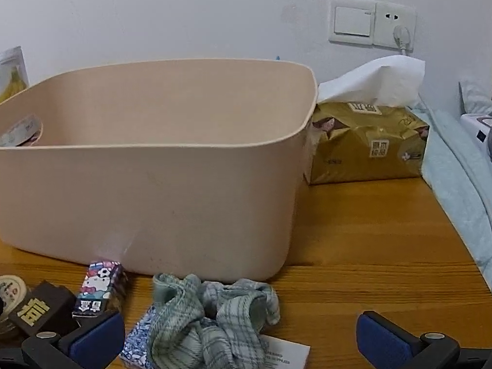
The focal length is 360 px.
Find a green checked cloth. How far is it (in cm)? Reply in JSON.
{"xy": [206, 325], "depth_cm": 18.4}
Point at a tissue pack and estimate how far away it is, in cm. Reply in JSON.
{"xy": [355, 141], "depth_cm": 33.6}
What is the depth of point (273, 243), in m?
0.235
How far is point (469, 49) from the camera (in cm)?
57.9
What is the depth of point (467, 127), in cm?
47.0
